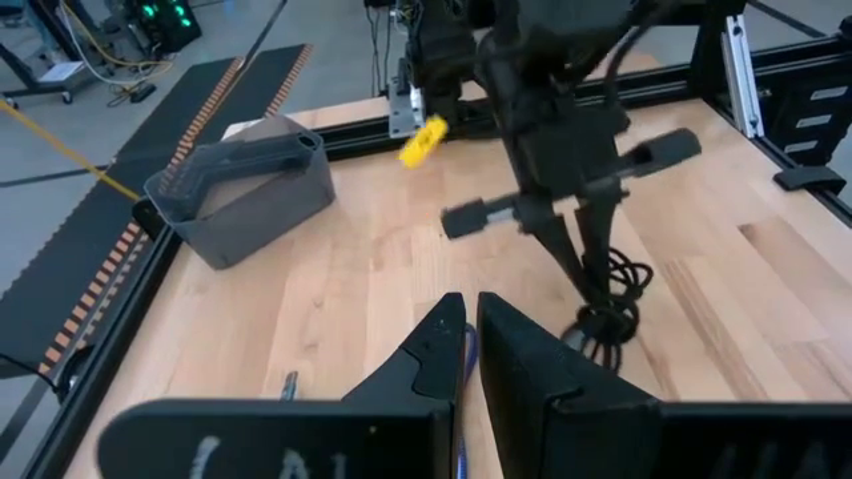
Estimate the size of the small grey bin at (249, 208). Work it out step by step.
Actual span: about 19.4 cm
Opposite edges: (176, 230), (321, 140)
Span in pixels = sqrt((321 - 176)^2 + (230 - 140)^2) = 171 px
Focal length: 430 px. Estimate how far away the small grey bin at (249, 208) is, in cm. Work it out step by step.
Depth = focal length * actual span / span in pixels = 430 * 19.4 / 171 = 48.8 cm
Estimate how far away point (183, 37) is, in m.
3.999
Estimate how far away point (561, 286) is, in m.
0.409
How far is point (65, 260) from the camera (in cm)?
195.6
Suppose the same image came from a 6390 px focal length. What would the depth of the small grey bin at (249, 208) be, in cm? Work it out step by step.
Depth = focal length * actual span / span in pixels = 6390 * 19.4 / 171 = 724.9 cm
